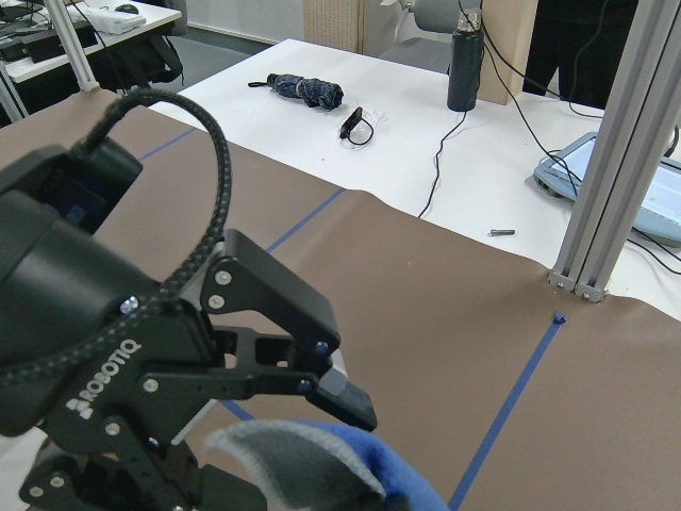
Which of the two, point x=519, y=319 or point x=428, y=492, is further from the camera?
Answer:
Point x=519, y=319
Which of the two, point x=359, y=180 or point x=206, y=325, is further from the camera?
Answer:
Point x=359, y=180
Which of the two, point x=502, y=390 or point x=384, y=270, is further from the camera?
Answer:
Point x=384, y=270
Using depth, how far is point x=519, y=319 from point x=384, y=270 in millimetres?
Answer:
Roughly 192 mm
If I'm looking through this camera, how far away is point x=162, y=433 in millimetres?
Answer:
Roughly 201 mm
